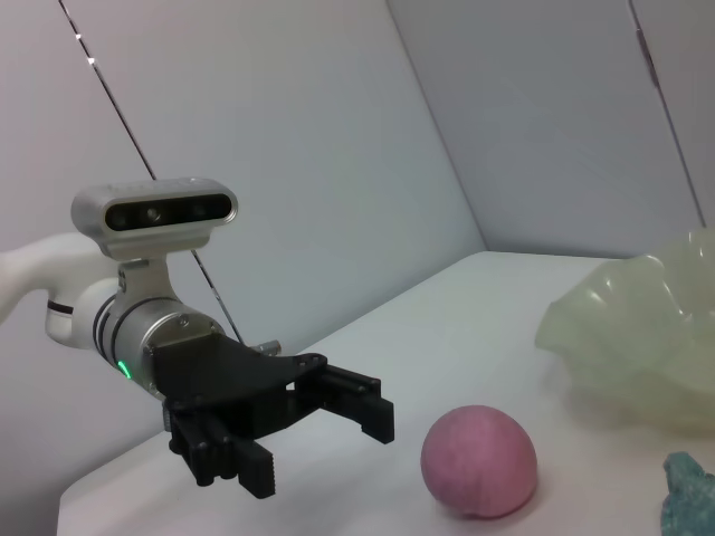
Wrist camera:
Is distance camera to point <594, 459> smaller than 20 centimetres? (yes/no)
no
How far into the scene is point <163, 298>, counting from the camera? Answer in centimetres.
44.3 centimetres
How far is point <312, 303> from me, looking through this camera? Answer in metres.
0.885 metres
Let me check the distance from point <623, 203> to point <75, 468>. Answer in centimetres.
66.3 centimetres
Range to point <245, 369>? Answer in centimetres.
38.3 centimetres
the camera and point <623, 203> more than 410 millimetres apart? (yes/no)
yes
